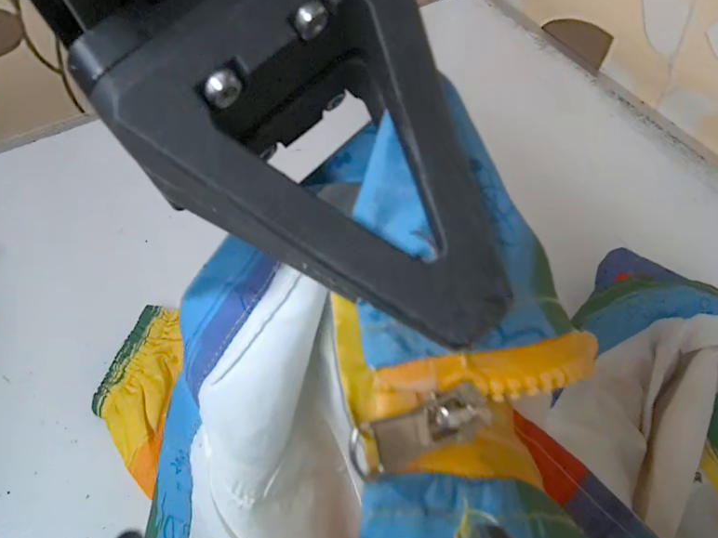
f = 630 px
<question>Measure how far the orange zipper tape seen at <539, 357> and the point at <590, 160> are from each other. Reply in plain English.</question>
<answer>I get 540 mm.</answer>
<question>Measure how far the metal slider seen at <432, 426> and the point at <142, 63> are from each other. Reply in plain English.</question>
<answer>I get 89 mm.</answer>
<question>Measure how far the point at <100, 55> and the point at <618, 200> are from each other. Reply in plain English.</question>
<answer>I get 558 mm.</answer>
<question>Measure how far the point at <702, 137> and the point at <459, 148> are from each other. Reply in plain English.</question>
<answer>I get 636 mm.</answer>
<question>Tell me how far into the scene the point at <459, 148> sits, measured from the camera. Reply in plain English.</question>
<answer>127 mm.</answer>
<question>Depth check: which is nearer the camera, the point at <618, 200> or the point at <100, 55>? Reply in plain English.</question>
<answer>The point at <100, 55>, by the look of it.</answer>
